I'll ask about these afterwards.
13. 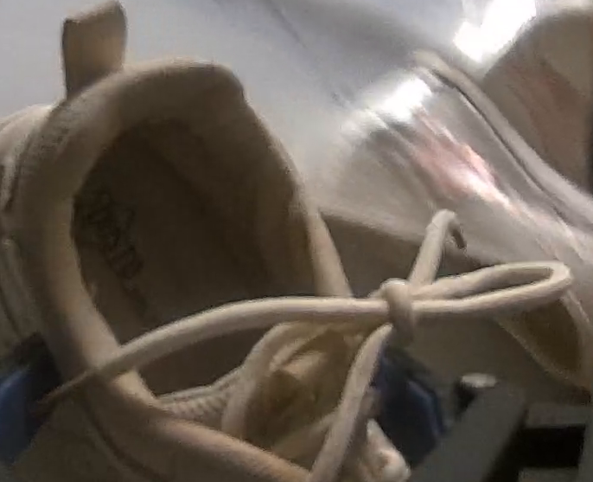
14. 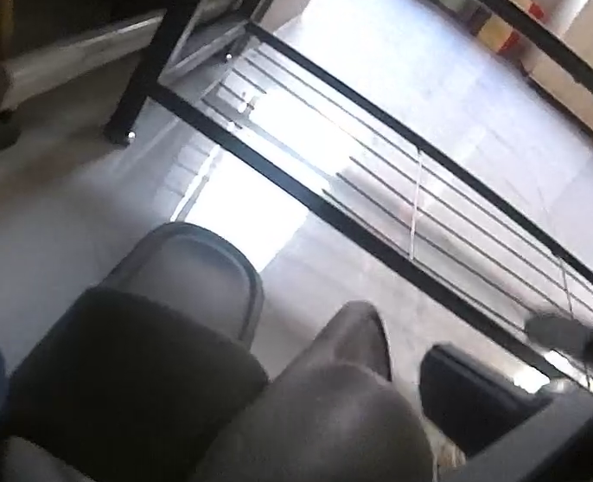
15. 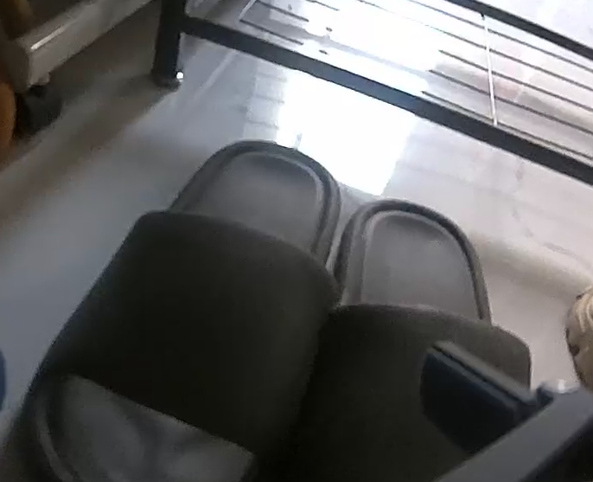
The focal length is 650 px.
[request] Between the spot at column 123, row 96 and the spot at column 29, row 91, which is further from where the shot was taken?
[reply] The spot at column 123, row 96 is further.
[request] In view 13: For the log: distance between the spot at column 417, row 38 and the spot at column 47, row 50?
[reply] Around 24 cm, point to point.
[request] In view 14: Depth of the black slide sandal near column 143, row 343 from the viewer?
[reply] Around 26 cm.
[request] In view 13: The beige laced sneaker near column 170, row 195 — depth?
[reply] I'd say 14 cm.
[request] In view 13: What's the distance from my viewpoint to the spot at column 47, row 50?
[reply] It's 27 cm away.
